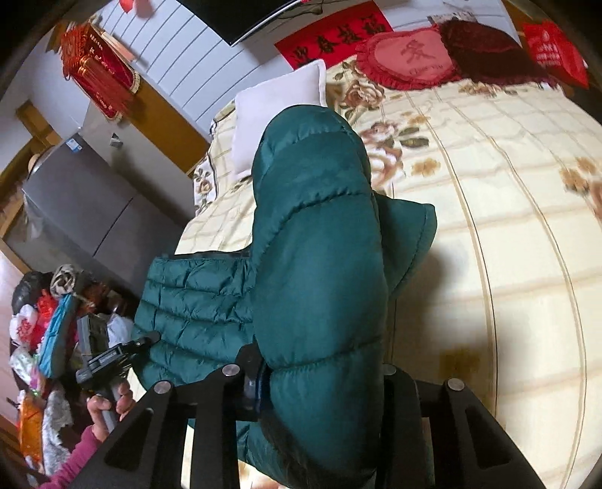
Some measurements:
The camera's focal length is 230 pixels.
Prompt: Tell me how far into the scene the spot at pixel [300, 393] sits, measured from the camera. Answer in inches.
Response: 2.5 inches

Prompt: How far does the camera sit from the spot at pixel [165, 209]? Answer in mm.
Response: 1642 millimeters

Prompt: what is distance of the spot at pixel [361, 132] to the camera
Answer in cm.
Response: 52.3 centimeters

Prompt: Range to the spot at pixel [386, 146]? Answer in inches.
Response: 16.7 inches

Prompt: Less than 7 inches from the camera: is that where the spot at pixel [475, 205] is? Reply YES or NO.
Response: NO

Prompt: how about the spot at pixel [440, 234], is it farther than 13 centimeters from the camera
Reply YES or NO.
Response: YES

